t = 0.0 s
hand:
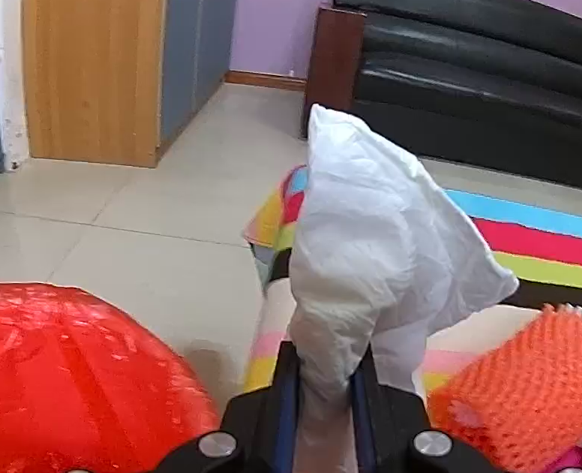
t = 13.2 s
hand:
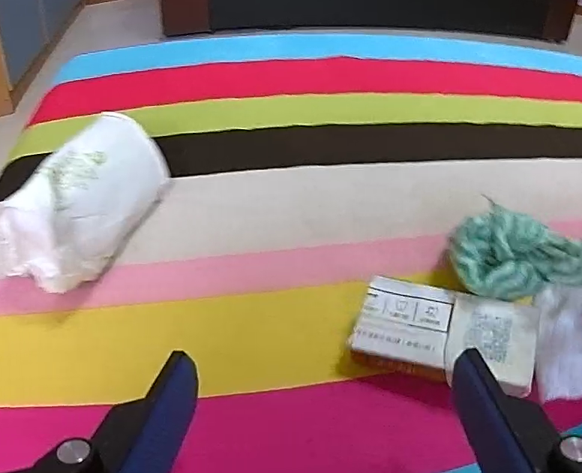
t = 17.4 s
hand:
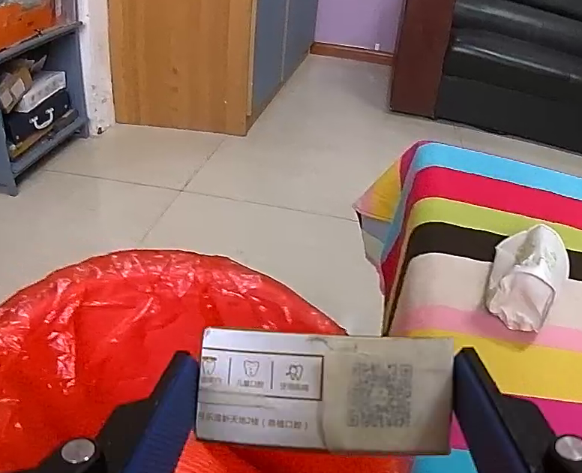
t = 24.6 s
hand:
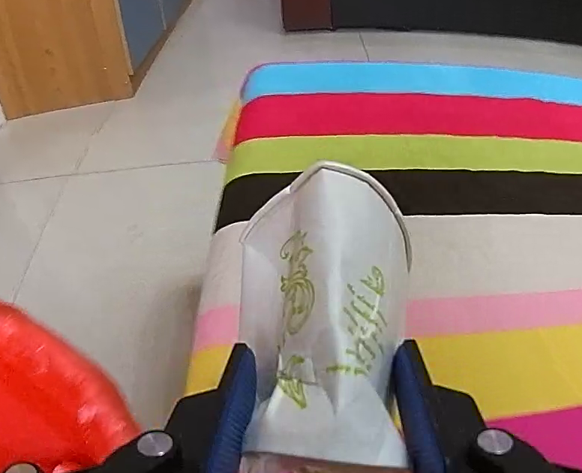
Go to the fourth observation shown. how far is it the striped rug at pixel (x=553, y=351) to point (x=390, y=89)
10.1in
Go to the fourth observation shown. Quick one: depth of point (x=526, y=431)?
6.5in
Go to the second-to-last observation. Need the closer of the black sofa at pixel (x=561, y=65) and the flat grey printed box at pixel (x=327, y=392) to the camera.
the flat grey printed box
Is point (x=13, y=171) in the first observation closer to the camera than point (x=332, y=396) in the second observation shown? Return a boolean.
false
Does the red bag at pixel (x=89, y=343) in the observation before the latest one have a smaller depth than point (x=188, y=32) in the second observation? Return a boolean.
true
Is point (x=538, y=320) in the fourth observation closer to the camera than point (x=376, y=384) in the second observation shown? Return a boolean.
false
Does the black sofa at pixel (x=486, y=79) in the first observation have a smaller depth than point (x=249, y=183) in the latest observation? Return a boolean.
false
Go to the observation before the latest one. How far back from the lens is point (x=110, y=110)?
59.7in
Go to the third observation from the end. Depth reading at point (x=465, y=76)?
14.2in
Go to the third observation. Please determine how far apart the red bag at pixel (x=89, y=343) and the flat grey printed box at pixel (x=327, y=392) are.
10.2in
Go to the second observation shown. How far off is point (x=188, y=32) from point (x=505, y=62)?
55.5in
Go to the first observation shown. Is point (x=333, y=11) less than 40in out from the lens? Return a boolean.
false
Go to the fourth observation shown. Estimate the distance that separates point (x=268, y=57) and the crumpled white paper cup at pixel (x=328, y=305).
58.4in
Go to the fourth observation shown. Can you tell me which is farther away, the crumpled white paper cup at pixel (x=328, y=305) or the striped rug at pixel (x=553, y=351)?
the striped rug
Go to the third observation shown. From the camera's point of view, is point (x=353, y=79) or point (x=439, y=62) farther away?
point (x=353, y=79)
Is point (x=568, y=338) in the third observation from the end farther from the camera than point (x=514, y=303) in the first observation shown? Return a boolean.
false
